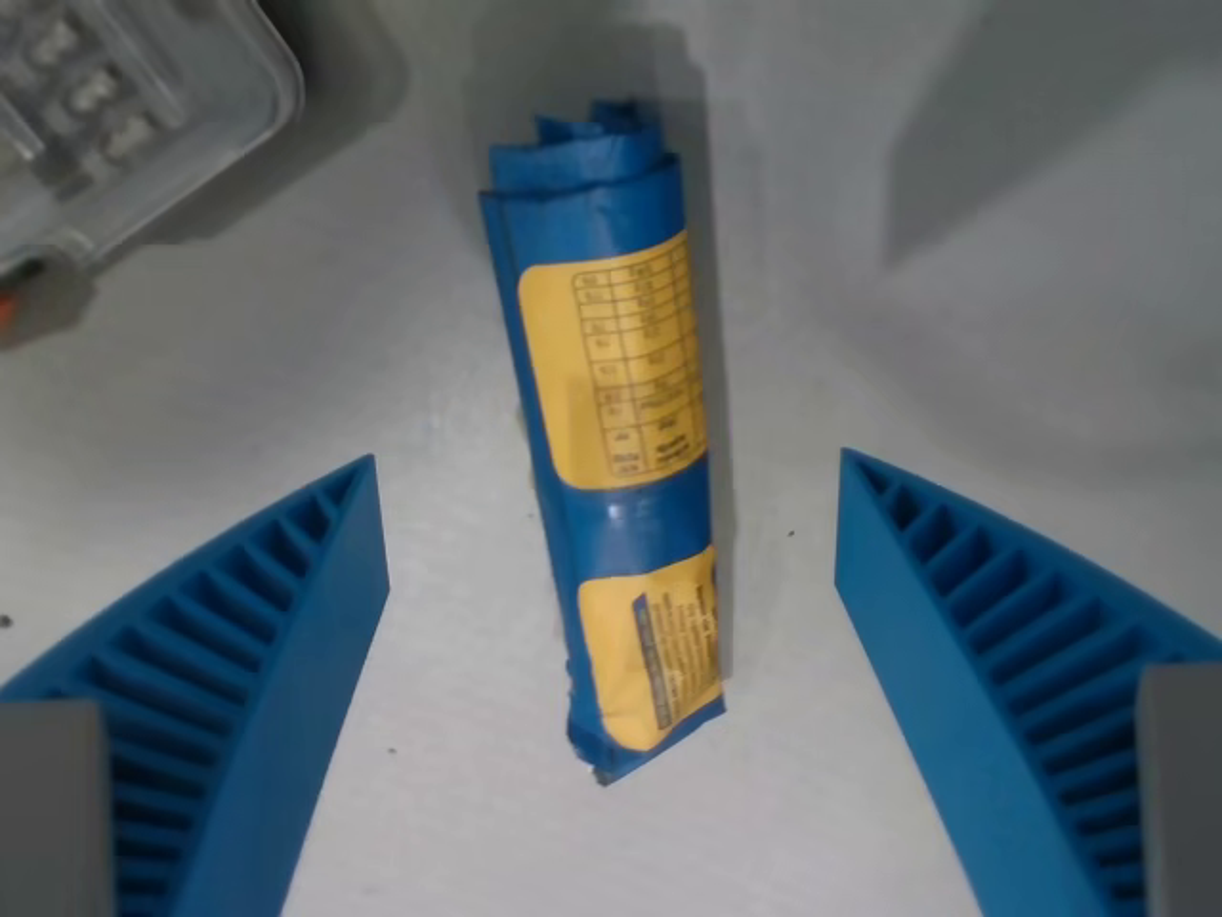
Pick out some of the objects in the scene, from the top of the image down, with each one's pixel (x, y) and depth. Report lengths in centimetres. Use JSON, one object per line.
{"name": "clear plastic container", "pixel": [113, 111], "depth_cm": 21.6}
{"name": "blue folded wrapper", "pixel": [606, 186], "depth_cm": 21.3}

